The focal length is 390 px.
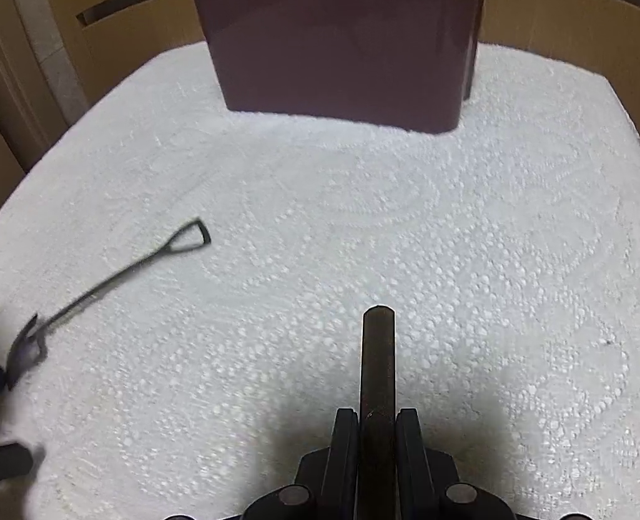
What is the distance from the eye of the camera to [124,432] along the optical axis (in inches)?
5.28

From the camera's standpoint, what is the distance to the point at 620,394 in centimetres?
10.9

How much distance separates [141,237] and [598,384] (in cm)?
23.8

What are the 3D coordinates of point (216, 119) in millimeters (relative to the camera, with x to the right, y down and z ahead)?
(-82, -111, 280)

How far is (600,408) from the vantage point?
0.109 meters

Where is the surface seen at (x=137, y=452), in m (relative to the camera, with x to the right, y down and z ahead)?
(-0.077, 0.073, 0.128)

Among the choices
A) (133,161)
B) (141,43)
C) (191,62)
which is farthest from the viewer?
(141,43)

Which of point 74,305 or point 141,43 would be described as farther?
point 141,43

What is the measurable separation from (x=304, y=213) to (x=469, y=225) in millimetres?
82

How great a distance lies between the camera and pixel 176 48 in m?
0.466

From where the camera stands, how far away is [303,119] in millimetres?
258

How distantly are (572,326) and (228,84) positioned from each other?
0.271 meters

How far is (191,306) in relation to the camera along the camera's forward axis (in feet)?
0.553

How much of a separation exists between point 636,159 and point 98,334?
1.156 feet

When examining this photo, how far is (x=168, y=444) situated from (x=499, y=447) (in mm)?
123

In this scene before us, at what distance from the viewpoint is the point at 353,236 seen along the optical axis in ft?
0.591

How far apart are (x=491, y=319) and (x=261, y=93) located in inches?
8.62

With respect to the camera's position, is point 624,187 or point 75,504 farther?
point 624,187

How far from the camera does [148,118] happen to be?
31.3cm

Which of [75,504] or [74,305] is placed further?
[74,305]

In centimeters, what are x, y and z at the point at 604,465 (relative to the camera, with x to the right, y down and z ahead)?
(10.1, 7.1, 9.4)

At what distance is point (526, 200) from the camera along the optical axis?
0.596 feet

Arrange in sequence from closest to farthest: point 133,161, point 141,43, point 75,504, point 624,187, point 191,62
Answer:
point 75,504, point 624,187, point 133,161, point 191,62, point 141,43
